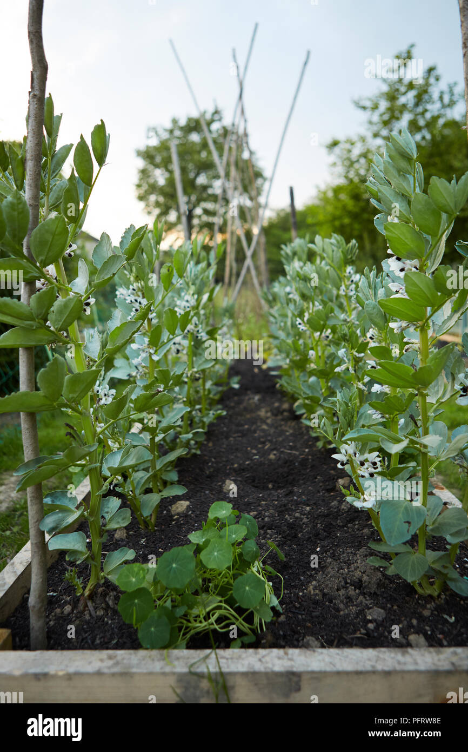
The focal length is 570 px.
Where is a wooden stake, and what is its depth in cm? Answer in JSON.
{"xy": [221, 175], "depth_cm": 405.5}
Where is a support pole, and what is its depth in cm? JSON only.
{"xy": [272, 179], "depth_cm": 416.5}
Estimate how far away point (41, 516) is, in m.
1.396
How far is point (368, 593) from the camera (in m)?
1.497
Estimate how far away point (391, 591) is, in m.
1.489
